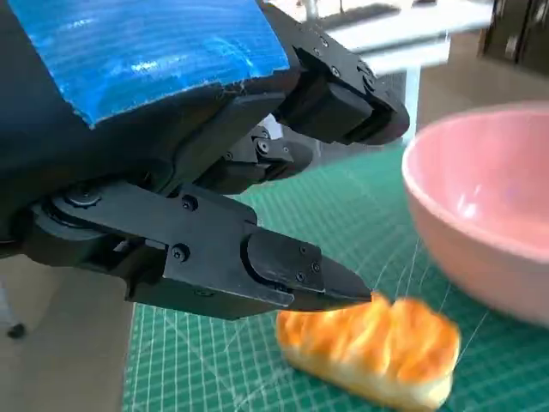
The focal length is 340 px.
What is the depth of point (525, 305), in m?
0.187
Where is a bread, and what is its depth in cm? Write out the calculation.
Pixel: (391, 354)
Edges: (277, 327), (454, 365)
Apparent size = sqrt((454 - 277)^2 + (365 - 327)^2) = 181 px
Physical size: about 10.6 cm
Depth = focal length * physical size / apparent size = 340 * 10.6 / 181 = 19.9 cm
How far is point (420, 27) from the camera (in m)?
0.876
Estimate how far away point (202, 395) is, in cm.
23.1
